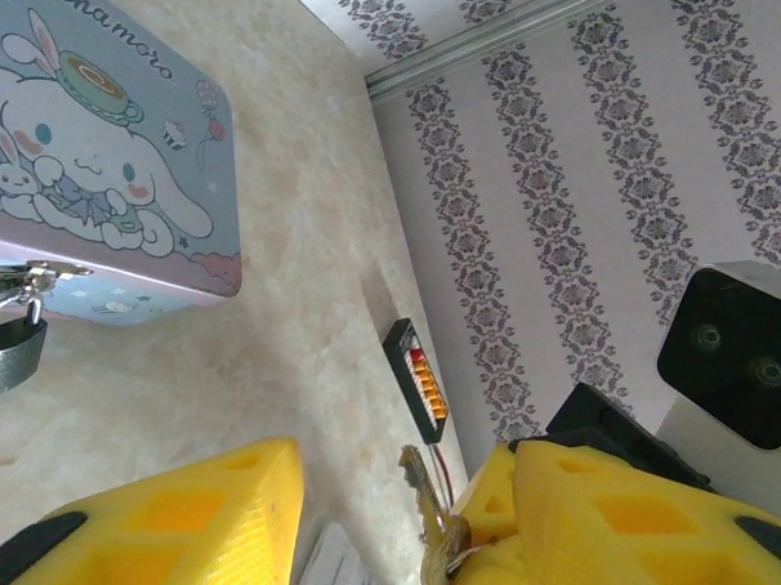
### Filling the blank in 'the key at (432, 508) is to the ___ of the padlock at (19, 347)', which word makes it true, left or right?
right

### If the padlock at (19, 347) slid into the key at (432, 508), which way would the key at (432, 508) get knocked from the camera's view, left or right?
right

